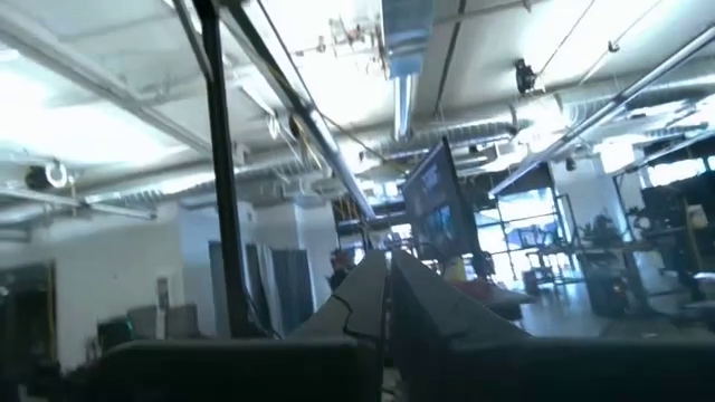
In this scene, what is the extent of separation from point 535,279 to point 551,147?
1685 mm

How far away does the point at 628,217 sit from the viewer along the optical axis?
4.092 m

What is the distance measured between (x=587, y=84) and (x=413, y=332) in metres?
4.745

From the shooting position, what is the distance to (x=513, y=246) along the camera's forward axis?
14.978 ft

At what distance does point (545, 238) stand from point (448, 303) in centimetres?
501.4

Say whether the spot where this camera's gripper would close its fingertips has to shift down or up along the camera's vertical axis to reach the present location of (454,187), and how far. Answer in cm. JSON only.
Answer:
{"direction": "up", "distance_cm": 6.7}

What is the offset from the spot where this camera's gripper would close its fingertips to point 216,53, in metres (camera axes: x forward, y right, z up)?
(0.764, -0.345, 0.383)

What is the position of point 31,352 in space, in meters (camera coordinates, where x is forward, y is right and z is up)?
(4.180, -3.752, -1.739)

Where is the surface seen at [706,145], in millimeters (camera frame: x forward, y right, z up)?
(3943, 3874, 630)

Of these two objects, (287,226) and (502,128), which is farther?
(287,226)

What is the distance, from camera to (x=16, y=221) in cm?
447.1

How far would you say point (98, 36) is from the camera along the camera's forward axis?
7.838ft

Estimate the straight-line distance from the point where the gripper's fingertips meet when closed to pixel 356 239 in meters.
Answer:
4.710

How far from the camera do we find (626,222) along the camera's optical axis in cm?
409.0

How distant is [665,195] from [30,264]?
7434 millimetres

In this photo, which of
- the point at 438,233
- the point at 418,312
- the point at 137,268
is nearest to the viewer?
the point at 418,312

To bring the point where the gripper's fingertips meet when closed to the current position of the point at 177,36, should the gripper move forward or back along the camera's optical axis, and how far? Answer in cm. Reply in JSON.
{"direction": "forward", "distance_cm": 240.1}

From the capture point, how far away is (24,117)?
302.1 cm

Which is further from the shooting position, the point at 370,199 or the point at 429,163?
the point at 370,199

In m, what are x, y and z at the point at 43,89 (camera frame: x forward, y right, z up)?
(2.750, -2.387, 0.869)

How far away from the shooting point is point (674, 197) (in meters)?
3.830

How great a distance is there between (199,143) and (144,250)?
1.934 m

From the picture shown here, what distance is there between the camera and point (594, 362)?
0.115ft

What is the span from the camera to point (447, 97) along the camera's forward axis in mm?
3848

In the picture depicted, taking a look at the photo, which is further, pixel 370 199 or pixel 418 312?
pixel 370 199

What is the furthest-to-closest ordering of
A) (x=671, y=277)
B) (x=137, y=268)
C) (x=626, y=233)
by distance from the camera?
(x=137, y=268)
(x=626, y=233)
(x=671, y=277)

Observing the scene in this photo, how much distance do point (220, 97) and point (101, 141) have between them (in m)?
3.484
